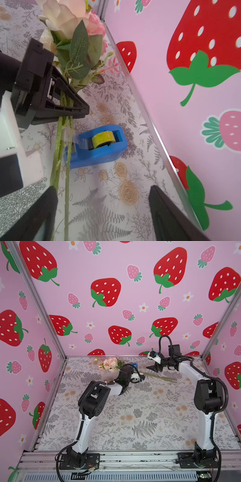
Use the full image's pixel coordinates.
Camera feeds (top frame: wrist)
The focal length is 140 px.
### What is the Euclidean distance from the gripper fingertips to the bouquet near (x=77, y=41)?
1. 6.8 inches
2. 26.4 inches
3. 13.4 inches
1

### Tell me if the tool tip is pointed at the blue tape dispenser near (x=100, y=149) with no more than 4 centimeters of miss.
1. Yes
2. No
2

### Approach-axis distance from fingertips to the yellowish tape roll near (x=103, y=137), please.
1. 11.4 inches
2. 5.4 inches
2

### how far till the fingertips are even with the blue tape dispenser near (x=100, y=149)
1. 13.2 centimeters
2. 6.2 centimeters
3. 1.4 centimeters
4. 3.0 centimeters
1

